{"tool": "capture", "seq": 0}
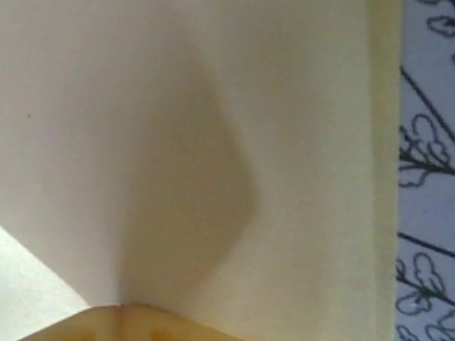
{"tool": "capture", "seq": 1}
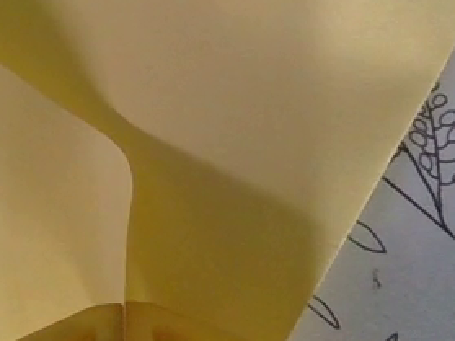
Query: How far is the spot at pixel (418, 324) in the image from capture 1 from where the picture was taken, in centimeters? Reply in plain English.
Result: 9.3 cm, roughly.
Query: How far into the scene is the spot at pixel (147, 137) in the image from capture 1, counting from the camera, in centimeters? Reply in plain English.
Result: Approximately 9.8 cm.
